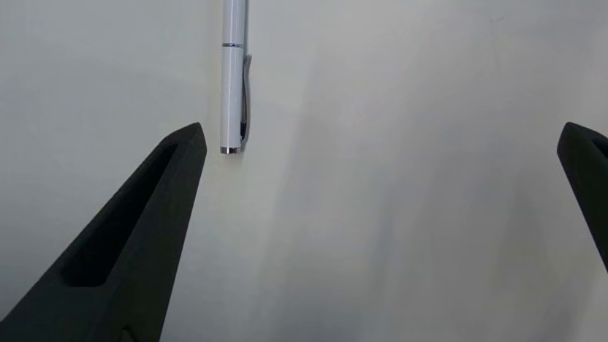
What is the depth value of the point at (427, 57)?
192 millimeters
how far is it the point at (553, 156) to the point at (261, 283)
141 millimeters
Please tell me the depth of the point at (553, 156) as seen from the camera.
184 millimeters
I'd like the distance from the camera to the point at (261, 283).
224 millimeters
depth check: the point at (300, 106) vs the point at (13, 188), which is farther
The point at (13, 188)
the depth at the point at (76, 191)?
242 millimeters
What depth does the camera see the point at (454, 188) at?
196 millimeters
